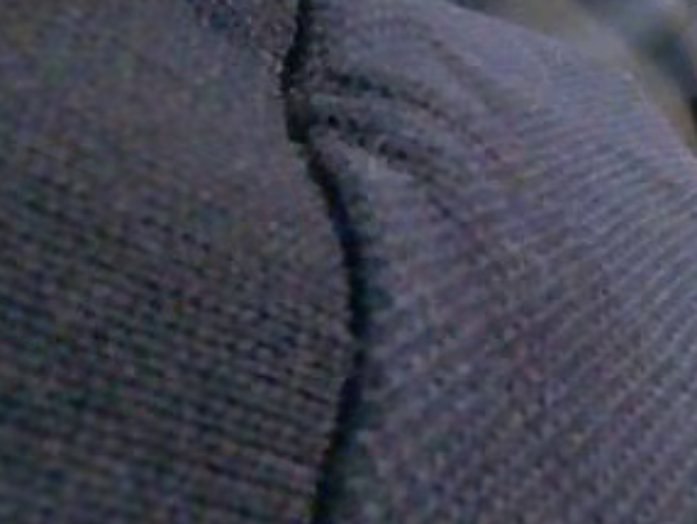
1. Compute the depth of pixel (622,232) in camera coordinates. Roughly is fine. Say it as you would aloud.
three inches
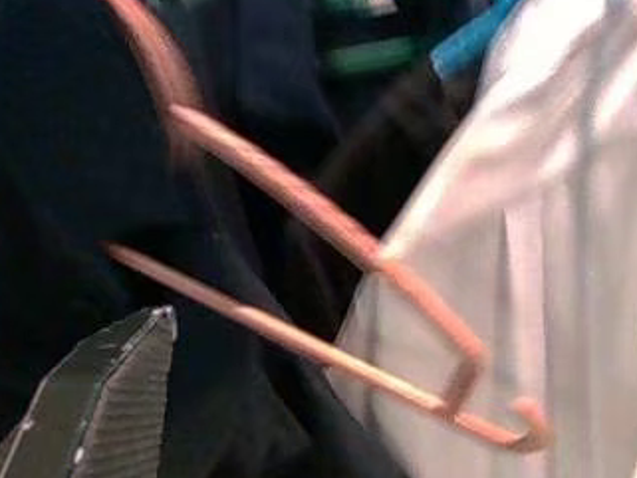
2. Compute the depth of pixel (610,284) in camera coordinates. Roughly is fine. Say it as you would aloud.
seventeen inches
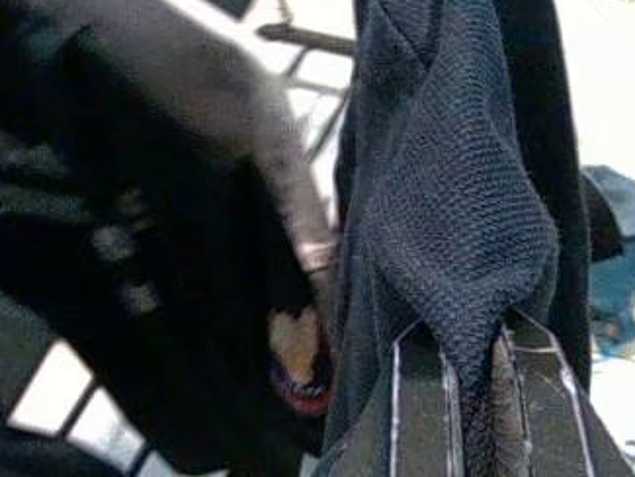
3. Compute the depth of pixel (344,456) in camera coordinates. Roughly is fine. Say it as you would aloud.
three inches
